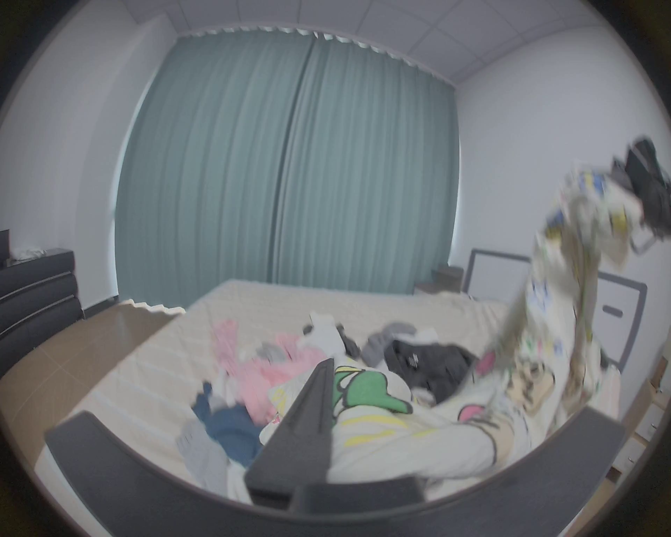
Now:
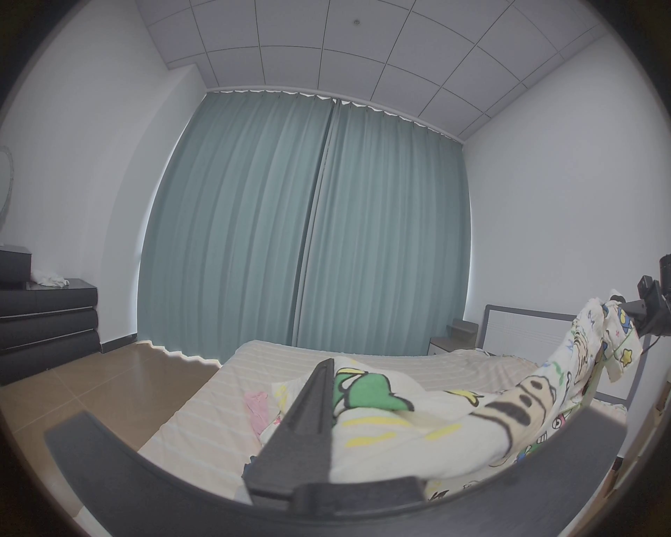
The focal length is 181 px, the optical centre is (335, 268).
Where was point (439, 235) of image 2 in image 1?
[425, 175]
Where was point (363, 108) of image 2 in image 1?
[348, 43]
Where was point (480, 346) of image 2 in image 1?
[465, 290]
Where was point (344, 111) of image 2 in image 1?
[325, 45]
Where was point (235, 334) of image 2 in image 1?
[214, 280]
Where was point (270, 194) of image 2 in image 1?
[243, 130]
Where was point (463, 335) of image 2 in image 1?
[448, 279]
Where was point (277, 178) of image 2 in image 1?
[251, 113]
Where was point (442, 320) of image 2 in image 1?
[427, 262]
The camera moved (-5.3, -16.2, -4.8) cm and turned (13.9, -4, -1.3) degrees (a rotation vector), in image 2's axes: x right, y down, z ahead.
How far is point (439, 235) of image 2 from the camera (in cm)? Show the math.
Match in image 1: (425, 175)
Lens distortion: too large to triangulate
Depth by eye: about 166.1 cm
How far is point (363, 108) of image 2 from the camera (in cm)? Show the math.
Match in image 1: (348, 43)
Lens distortion: too large to triangulate
Depth by eye: about 164.0 cm
